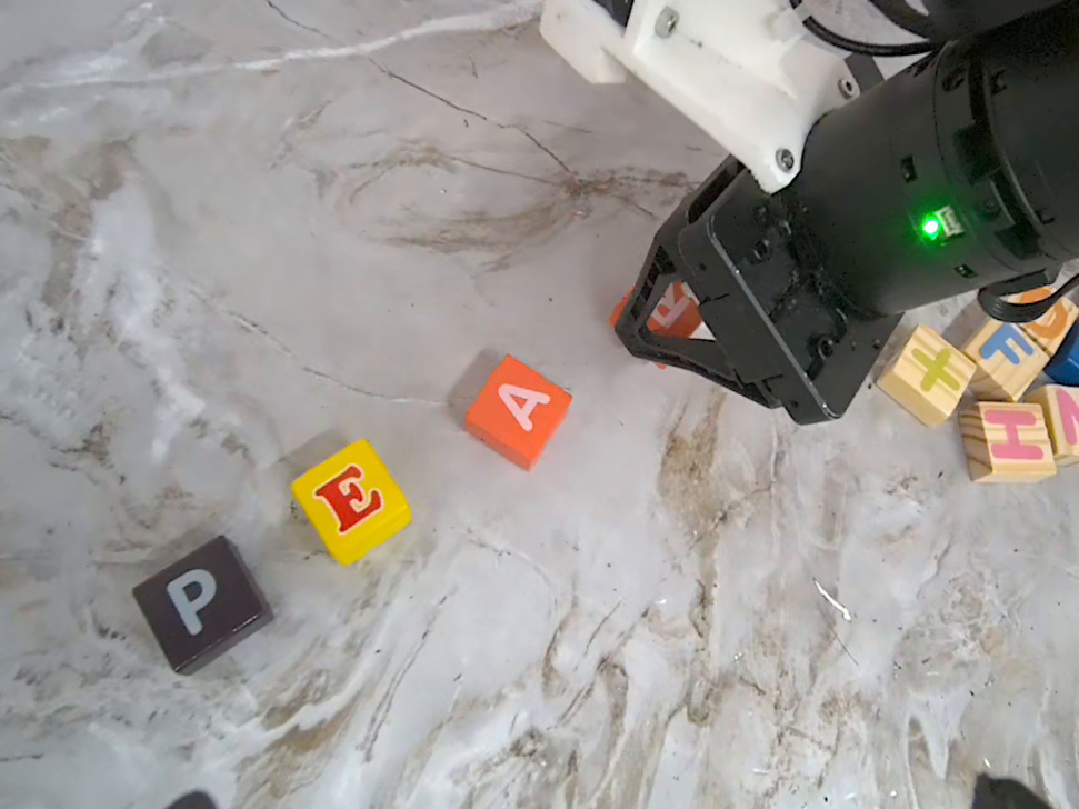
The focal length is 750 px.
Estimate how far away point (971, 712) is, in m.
0.284
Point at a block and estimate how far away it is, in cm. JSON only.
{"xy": [353, 501], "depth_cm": 24.9}
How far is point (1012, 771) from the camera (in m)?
0.279
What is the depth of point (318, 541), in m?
0.261
